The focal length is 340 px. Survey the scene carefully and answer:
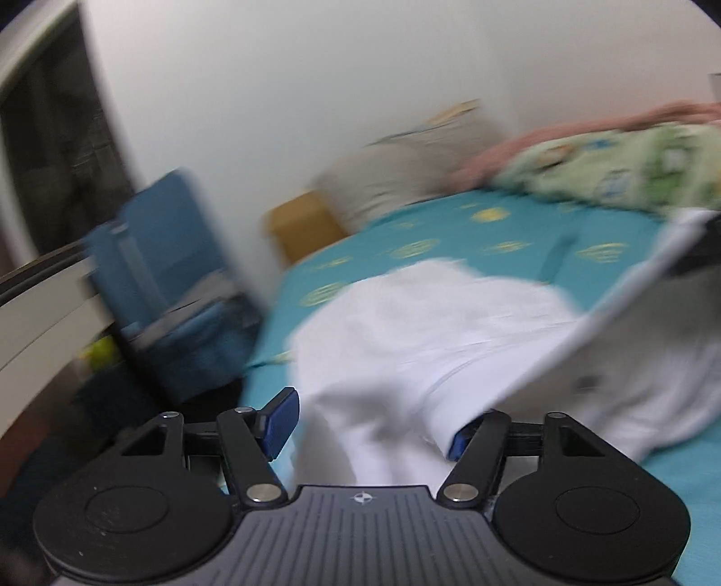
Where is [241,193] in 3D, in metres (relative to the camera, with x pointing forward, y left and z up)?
(1.134, 0.455, 0.454)

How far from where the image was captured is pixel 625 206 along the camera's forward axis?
43.9 cm

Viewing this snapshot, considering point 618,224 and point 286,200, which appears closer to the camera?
point 618,224

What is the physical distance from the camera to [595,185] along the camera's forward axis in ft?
1.624

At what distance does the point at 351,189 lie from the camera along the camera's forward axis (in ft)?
3.194

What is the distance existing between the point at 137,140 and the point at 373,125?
94.2 cm

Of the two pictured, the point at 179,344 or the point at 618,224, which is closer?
the point at 618,224

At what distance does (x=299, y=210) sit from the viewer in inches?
41.39

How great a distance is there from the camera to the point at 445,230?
68.7cm

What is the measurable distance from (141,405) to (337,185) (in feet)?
3.187

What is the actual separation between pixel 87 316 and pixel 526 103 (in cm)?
154.0

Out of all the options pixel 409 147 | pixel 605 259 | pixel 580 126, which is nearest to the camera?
pixel 605 259

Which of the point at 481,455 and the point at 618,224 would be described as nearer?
the point at 481,455

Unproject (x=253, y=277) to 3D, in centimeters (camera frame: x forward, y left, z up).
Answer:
(126.6, 43.4, 14.7)

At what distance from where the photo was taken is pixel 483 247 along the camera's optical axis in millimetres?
540

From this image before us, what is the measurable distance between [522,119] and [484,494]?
58.12 inches

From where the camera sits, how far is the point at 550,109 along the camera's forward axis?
0.904m

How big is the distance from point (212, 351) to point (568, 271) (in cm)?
90.5

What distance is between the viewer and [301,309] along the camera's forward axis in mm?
604

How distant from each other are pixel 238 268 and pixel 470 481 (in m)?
1.310

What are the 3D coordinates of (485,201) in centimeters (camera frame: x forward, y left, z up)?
(77.2, -30.3, 28.5)

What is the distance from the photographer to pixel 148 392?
2.139 ft

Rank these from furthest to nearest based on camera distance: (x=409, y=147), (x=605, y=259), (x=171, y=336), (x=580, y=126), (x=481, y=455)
(x=409, y=147) > (x=171, y=336) > (x=580, y=126) > (x=605, y=259) > (x=481, y=455)
